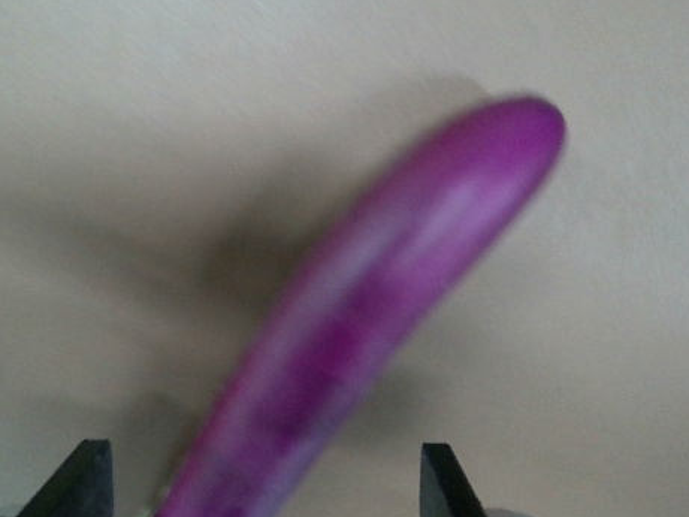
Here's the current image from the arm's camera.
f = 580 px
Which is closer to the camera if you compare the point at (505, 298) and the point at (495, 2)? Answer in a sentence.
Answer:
Checking the point at (505, 298) against the point at (495, 2), the one with less depth is the point at (495, 2).
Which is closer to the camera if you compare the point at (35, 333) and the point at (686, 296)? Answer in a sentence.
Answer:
Checking the point at (35, 333) against the point at (686, 296), the one with less depth is the point at (35, 333).
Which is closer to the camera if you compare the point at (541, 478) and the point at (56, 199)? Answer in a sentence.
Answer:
Checking the point at (541, 478) against the point at (56, 199), the one with less depth is the point at (56, 199).
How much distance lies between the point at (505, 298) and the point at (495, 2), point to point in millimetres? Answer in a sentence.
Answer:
Measured in 3D, the distance from the point at (505, 298) to the point at (495, 2) is 98mm.
